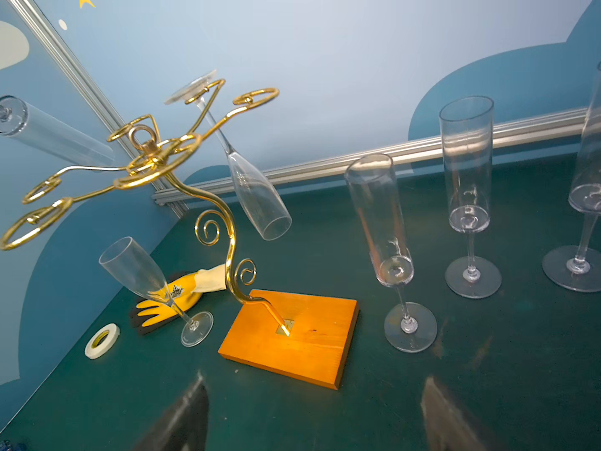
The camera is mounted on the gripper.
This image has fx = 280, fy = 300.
lateral gap from the jaws to the stem @ (577, 265):
right by 346 mm
fingertip approach offset of the stem @ (577, 265):
251 mm
